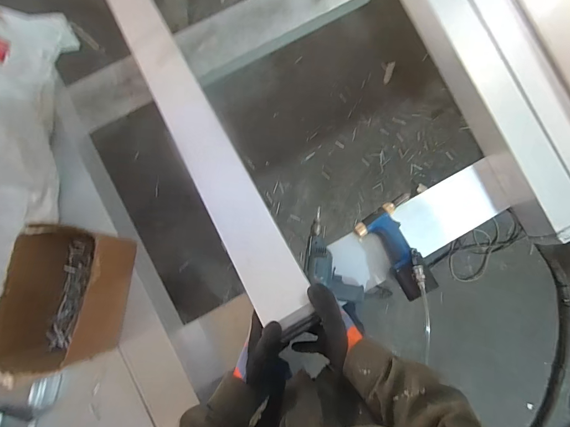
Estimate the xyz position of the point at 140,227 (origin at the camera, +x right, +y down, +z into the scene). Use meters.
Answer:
(-0.579, 0.056, 1.382)

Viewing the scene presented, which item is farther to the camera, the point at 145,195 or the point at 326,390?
the point at 145,195

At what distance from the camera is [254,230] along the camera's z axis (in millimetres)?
595

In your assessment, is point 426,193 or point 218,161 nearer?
point 218,161

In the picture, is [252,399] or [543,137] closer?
[252,399]

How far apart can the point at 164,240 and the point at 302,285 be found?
1034mm

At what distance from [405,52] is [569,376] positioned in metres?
1.575

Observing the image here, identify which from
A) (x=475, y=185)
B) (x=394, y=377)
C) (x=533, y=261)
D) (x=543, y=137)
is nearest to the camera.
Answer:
(x=394, y=377)

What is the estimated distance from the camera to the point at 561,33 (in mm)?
715

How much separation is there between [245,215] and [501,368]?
1390 millimetres

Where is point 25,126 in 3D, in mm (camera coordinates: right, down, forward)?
(-494, -167, 673)

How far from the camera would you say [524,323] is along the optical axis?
1314 mm

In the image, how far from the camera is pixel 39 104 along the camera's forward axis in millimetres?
707

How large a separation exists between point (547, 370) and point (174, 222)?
5.688ft

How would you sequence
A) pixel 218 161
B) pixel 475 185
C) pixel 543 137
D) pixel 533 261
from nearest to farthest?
1. pixel 218 161
2. pixel 543 137
3. pixel 475 185
4. pixel 533 261

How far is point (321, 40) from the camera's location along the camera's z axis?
1.485m

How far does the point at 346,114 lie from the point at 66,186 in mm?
1126

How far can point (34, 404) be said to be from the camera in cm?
66.8

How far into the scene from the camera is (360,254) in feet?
2.628

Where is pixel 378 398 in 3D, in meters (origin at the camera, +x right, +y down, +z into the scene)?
(0.133, 0.261, 0.442)

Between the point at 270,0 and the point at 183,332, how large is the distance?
3.012 ft

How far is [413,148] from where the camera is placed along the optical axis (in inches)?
56.73

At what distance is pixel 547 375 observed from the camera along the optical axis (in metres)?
1.269
